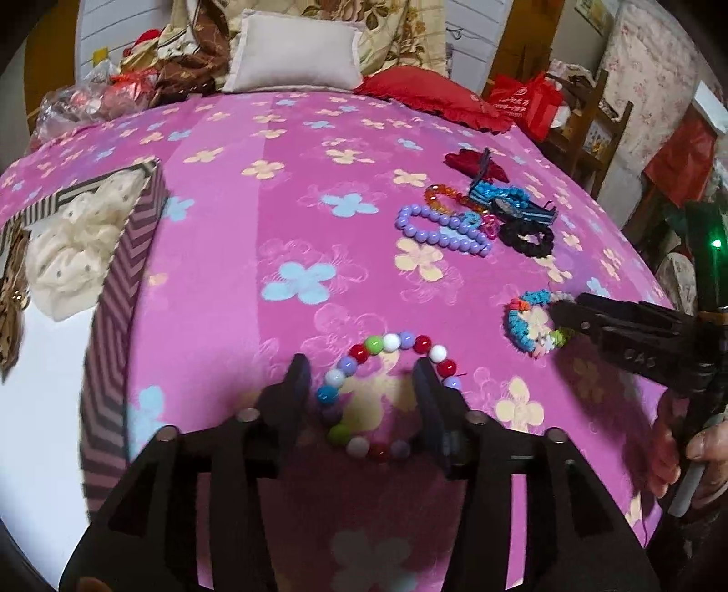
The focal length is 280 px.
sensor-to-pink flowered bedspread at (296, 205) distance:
20.6 cm
